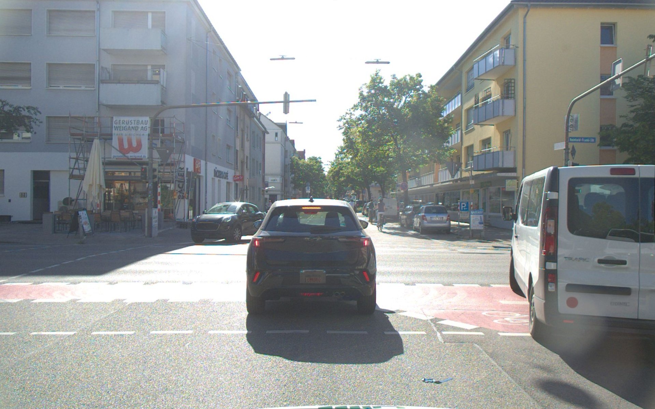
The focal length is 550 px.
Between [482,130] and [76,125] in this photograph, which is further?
[482,130]

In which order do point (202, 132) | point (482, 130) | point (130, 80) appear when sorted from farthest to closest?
1. point (482, 130)
2. point (202, 132)
3. point (130, 80)

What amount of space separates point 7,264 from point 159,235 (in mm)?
11820

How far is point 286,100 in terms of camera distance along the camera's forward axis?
23.7m

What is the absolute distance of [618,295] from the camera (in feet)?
18.1

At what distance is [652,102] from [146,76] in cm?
2570

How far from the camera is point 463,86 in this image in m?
43.5

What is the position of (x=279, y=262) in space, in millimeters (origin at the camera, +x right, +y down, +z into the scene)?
(-706, 769, 7260)

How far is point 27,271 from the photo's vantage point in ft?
38.8

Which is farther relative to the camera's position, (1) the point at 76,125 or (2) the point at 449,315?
(1) the point at 76,125

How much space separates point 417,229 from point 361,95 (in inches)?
466

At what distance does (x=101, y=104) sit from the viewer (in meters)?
29.2

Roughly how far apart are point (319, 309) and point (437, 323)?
163cm

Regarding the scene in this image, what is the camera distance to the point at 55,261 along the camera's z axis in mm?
13715

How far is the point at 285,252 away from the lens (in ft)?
23.2

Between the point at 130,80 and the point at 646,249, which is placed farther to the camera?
the point at 130,80

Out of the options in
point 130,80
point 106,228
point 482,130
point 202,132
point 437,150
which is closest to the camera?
point 106,228

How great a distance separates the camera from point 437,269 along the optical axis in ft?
40.5

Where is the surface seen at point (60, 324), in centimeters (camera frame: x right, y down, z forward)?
(-348, 151, 704)

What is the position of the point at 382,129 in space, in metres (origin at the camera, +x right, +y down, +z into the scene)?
(3.40, -4.67, 37.72)

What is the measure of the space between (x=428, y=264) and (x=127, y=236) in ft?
49.6

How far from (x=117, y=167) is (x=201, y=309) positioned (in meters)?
24.9

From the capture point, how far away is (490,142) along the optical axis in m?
36.4
